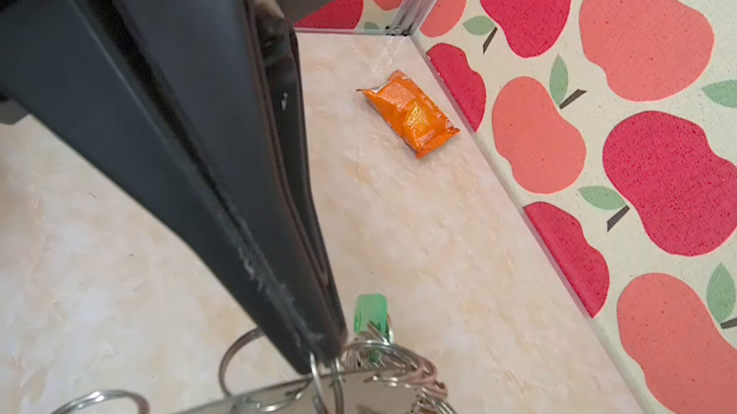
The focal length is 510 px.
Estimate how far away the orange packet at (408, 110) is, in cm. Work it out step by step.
Real size ≈ 11.9 cm
Edge pixels: (385, 83), (439, 145)
Size in the image = √((439 − 385)² + (145 − 83)²) = 82 px
Distance from the camera = focal length × real size ÷ size in the image = 510 × 11.9 ÷ 82 = 74.0 cm
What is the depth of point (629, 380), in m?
0.725
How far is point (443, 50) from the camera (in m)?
0.946
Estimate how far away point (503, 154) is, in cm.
86.6
